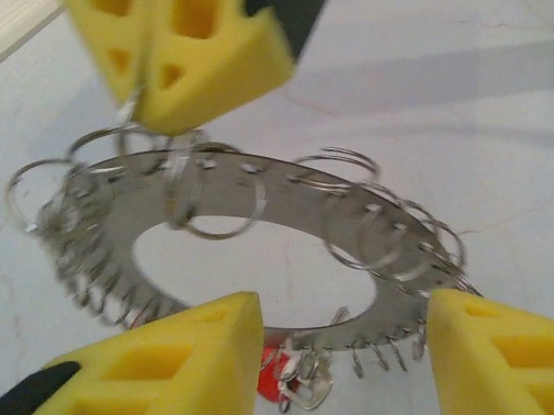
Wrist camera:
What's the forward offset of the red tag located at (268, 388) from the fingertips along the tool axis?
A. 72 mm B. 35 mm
A. 72 mm
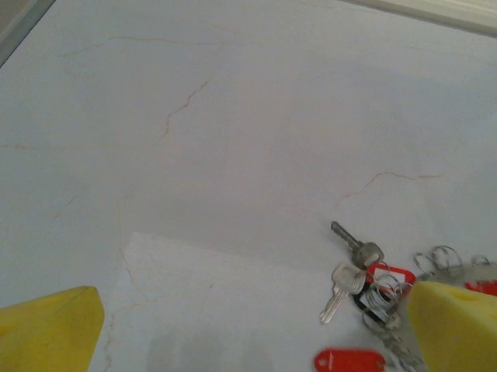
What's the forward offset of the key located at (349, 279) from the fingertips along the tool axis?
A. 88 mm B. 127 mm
B. 127 mm
